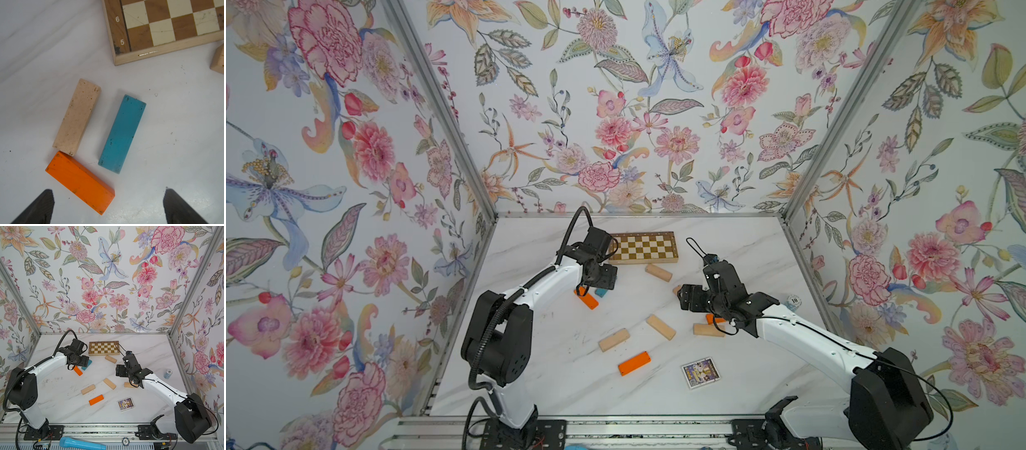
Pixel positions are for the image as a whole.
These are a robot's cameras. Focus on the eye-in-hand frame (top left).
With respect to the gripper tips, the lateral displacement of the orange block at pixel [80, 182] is 3.5 centimetres left.
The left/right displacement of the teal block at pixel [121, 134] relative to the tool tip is 1.6 centimetres right.
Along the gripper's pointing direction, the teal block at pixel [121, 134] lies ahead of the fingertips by 8.3 centimetres.
